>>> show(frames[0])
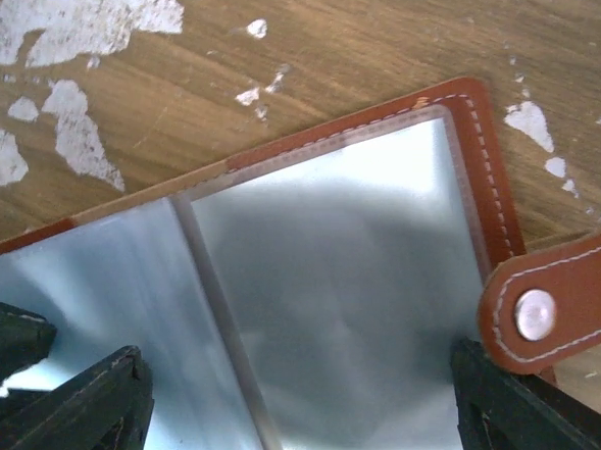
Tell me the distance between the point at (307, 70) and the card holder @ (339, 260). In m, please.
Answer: 0.046 m
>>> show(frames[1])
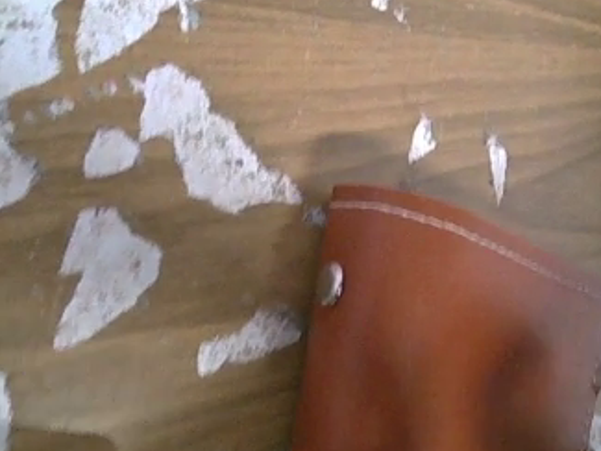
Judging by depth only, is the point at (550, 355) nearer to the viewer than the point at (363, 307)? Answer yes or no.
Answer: no
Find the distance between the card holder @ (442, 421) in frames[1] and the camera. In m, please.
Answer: 0.111 m
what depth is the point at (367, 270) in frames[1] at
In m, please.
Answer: 0.107 m
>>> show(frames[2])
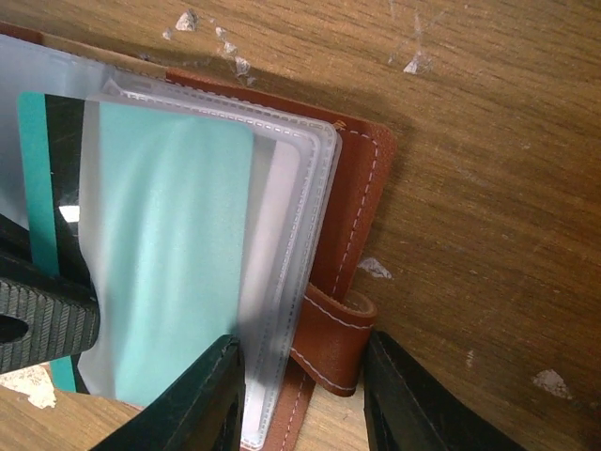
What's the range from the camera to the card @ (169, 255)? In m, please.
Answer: 0.089 m
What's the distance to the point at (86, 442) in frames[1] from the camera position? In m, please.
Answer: 0.093 m
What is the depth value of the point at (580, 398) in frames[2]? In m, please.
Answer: 0.085 m
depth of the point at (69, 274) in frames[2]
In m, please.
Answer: 0.095 m
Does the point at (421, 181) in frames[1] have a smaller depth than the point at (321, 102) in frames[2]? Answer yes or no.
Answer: no
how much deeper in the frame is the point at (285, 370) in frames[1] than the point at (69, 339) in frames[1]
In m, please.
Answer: 0.023 m
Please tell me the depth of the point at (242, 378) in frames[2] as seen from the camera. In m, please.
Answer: 0.092 m
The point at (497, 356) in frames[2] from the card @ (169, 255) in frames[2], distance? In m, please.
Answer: 0.084 m
